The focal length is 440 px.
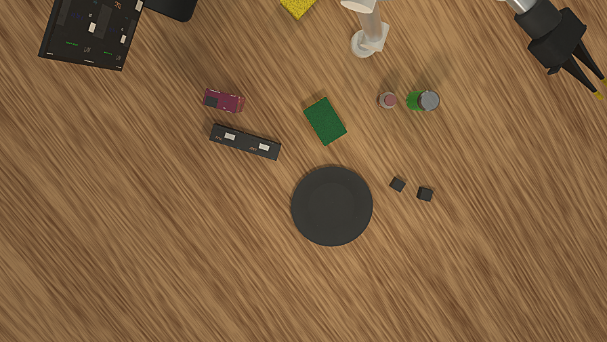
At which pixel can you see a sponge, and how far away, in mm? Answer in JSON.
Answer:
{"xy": [324, 121], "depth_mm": 1189}

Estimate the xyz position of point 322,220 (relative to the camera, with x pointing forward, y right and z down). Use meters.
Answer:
(1.269, 0.054, 0.144)

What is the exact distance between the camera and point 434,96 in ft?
3.589

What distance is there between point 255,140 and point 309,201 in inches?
9.32

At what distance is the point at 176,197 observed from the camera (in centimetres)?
124.7

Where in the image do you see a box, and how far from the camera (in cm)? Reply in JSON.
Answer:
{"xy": [223, 100], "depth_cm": 103.7}

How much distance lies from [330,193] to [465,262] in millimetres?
461

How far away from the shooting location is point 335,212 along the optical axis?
1.267m

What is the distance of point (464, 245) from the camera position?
1301 millimetres

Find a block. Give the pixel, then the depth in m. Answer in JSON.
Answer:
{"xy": [397, 184], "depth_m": 1.233}

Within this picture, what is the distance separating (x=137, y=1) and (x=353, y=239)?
0.828 m

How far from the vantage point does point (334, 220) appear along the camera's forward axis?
1.270 metres

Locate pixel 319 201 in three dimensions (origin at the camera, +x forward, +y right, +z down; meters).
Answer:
(1.260, 0.046, 0.087)

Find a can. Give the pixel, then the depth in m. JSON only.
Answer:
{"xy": [423, 100], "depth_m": 1.095}

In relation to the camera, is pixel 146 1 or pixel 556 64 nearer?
pixel 556 64

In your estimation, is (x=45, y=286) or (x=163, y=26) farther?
(x=45, y=286)

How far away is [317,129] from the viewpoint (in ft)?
3.912

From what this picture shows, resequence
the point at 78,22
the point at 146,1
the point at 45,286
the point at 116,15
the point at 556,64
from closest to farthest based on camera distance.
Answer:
the point at 78,22 < the point at 556,64 < the point at 116,15 < the point at 146,1 < the point at 45,286

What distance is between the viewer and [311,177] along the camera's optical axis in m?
1.234

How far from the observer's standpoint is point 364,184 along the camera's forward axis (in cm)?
124.0

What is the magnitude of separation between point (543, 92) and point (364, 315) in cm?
82.8
